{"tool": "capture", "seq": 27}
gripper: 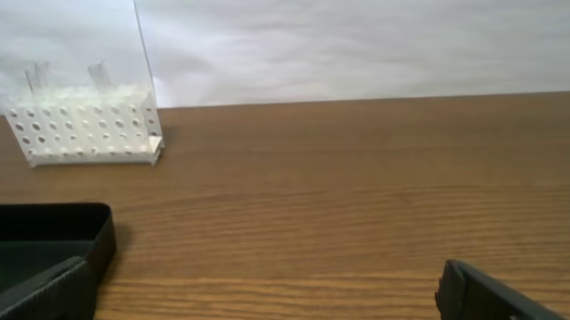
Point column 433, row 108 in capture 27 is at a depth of 0.60 m.
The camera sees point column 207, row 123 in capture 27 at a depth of 0.57 m.
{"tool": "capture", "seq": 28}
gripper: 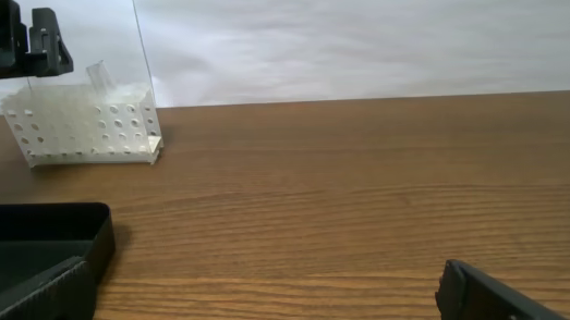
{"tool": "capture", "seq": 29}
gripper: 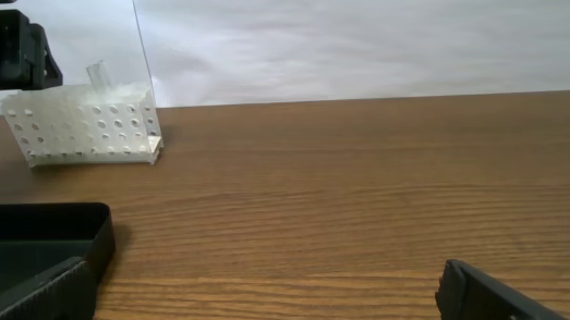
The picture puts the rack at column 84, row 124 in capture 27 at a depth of 0.44 m.
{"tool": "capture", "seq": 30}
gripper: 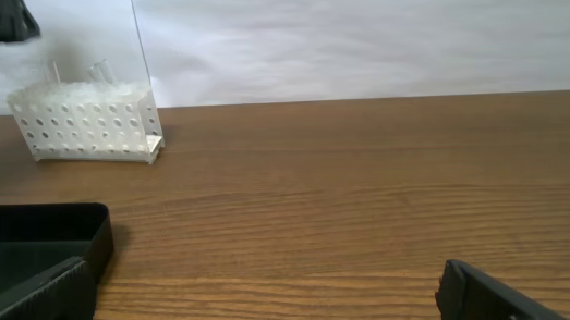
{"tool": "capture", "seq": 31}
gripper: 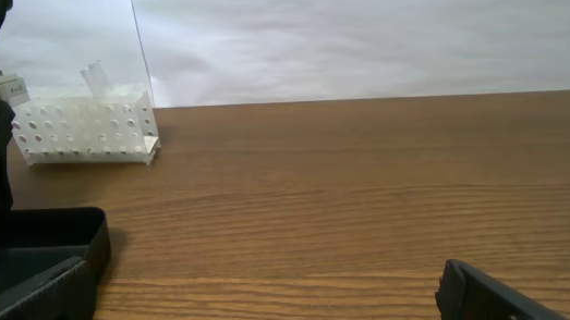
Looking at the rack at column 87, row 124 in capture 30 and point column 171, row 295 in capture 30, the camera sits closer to point column 171, row 295 in capture 30.
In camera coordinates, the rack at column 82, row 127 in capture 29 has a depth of 0.44 m.
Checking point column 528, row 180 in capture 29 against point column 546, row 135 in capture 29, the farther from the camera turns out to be point column 546, row 135 in capture 29.
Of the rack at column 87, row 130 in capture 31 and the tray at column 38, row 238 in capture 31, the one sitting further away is the rack.
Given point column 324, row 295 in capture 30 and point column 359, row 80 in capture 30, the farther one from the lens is point column 359, row 80 in capture 30.
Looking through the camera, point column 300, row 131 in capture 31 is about 0.53 m away.
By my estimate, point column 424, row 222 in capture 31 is 0.36 m from the camera.
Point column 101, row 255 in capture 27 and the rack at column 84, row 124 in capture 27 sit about 0.22 m from each other.
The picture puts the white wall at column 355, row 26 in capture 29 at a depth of 0.58 m.
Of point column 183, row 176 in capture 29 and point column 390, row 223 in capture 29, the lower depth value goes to point column 390, row 223 in capture 29.
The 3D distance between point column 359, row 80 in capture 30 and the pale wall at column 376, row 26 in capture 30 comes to 0.09 m.
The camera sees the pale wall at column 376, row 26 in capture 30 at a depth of 0.58 m.
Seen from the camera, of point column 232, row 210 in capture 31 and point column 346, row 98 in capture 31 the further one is point column 346, row 98 in capture 31.
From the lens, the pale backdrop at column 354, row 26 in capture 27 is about 0.58 m away.
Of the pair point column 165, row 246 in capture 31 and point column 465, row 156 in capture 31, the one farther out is point column 465, row 156 in capture 31.
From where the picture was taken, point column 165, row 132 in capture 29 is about 0.54 m away.
